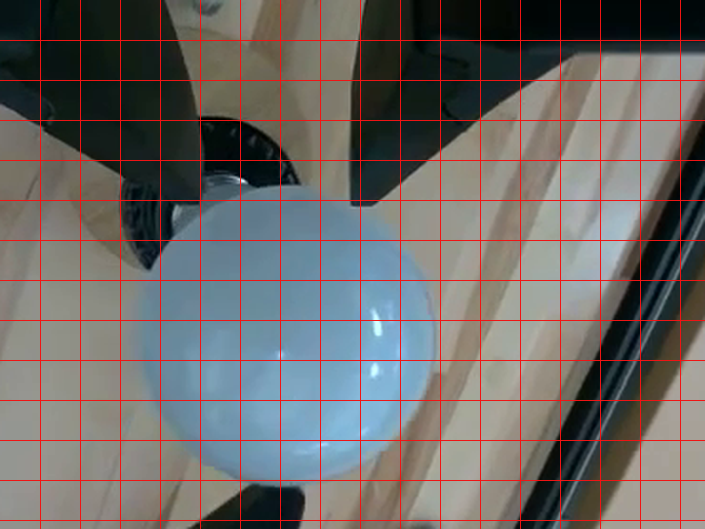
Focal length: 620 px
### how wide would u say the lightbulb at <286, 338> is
about 0.052 m

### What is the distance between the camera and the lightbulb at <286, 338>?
about 0.095 m

